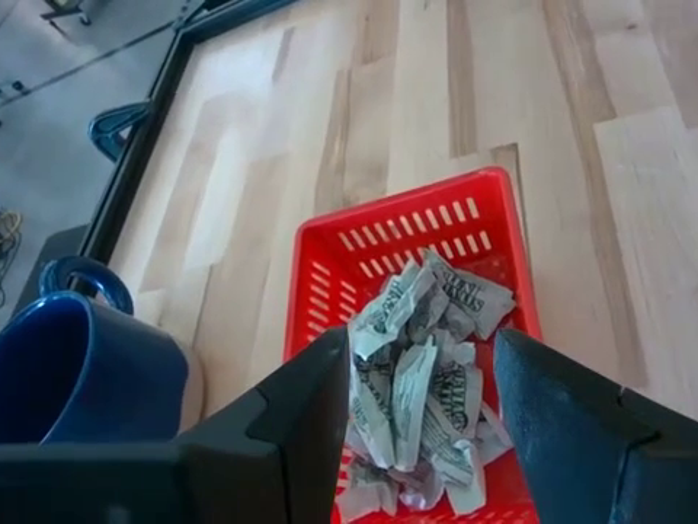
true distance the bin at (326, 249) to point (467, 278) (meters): 0.08
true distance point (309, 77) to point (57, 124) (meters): 3.16
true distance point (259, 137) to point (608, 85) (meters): 0.27
